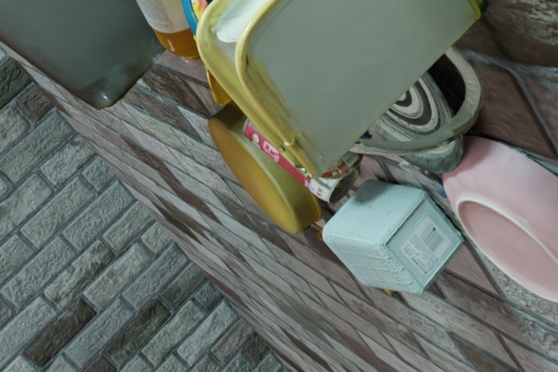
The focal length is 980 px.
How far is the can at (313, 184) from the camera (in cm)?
110.2
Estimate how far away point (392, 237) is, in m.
0.966
